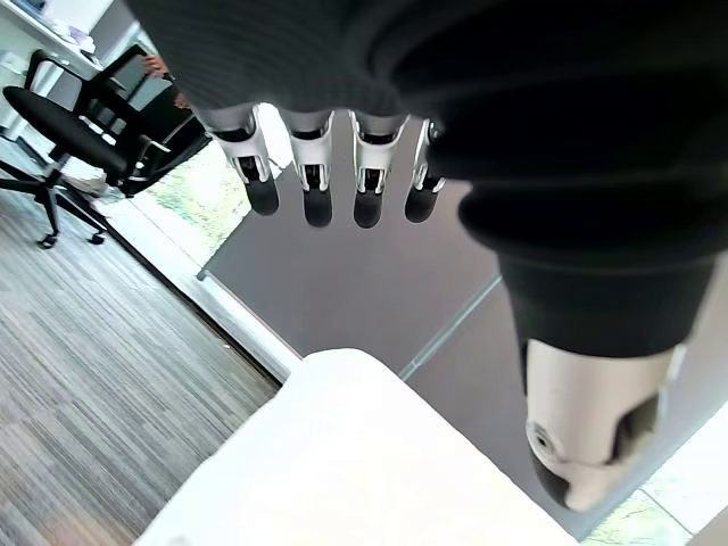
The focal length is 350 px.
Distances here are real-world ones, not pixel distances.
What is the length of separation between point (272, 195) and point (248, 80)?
4.33 inches

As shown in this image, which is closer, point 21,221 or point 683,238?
point 683,238

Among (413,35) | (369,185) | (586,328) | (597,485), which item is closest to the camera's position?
(413,35)

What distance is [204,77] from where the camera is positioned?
0.076 meters

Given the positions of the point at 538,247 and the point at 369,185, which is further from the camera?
the point at 369,185

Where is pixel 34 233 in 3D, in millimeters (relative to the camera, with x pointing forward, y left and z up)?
(1649, 1564, 277)

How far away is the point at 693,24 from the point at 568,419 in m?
0.086

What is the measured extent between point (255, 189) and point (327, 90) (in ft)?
0.372

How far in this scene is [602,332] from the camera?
0.251ft

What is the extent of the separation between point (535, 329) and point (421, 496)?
0.201 metres

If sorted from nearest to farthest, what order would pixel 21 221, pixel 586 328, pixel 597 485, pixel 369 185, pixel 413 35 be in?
pixel 413 35 → pixel 586 328 → pixel 597 485 → pixel 369 185 → pixel 21 221

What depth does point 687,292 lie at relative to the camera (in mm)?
69

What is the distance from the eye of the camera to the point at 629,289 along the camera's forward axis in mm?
67

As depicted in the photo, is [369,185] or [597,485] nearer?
[597,485]

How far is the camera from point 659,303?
2.76 inches

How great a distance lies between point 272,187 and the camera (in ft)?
0.578

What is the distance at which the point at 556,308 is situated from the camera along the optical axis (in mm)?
77

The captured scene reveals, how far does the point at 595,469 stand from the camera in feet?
0.332

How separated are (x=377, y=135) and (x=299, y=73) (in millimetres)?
79

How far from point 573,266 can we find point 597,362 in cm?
3.1

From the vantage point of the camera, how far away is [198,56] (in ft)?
0.233

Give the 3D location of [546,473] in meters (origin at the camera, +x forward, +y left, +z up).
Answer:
(0.112, -0.055, -0.057)

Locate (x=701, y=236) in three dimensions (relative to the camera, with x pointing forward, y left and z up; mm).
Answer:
(55, -51, 9)
